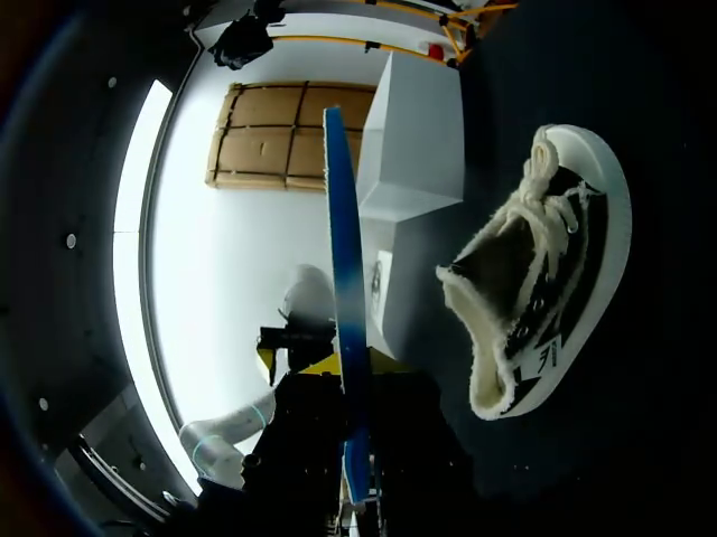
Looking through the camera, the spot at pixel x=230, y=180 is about 1.28 metres away.
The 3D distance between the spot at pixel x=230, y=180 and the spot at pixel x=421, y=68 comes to 1.37 metres.
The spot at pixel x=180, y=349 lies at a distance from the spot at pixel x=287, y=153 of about 1.74 metres.
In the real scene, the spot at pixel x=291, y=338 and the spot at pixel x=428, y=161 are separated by 0.32 metres, point to point.
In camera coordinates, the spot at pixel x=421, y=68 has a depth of 0.31 metres.
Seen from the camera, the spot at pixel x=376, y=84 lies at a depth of 1.28 metres.
